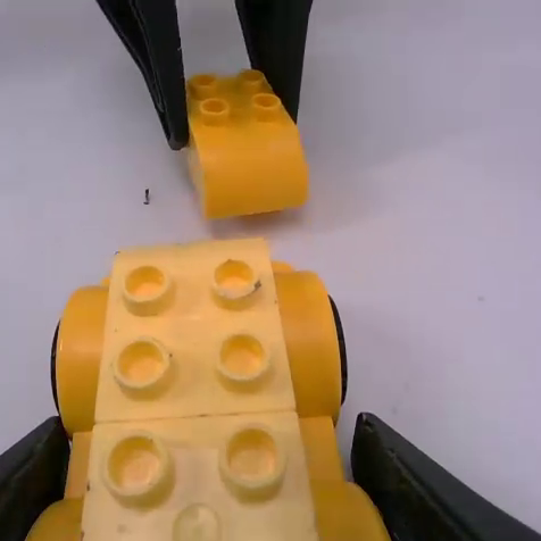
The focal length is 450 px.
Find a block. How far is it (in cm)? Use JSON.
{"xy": [194, 346], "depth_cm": 7.6}
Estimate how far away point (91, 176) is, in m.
0.171
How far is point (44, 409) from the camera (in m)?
0.113
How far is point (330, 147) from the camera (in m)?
0.172
